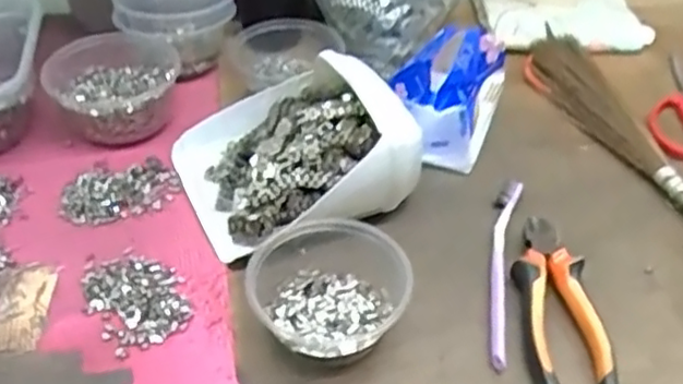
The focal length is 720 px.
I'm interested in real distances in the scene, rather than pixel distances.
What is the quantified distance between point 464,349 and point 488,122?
0.254 m

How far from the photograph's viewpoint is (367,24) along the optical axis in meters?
0.708

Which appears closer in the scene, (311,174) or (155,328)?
(155,328)

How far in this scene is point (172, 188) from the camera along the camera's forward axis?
1.929 ft

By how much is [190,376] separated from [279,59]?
1.186 ft

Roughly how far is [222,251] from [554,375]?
250 mm

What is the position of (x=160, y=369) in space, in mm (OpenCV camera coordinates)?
(-117, 114, 466)

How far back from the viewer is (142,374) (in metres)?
0.462

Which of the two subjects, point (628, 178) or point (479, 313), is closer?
point (479, 313)

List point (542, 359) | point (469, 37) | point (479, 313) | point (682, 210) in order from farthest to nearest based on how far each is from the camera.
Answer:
point (469, 37), point (682, 210), point (479, 313), point (542, 359)

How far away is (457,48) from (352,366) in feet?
0.969

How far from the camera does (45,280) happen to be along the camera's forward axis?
0.517 metres

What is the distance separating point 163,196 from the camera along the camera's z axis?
1.912 feet

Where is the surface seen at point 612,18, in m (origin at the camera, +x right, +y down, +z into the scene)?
(0.291, -0.187, 0.774)

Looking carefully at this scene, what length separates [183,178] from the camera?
0.610 m

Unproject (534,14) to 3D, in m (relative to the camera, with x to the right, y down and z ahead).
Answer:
(0.204, -0.188, 0.763)

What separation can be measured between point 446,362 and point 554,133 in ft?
0.929

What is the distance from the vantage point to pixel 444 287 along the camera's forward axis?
0.534m

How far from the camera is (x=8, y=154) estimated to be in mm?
608

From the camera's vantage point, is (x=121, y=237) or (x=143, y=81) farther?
(x=143, y=81)

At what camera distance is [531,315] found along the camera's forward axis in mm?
491

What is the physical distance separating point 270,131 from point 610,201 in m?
0.288

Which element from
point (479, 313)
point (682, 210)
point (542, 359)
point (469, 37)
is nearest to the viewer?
point (542, 359)
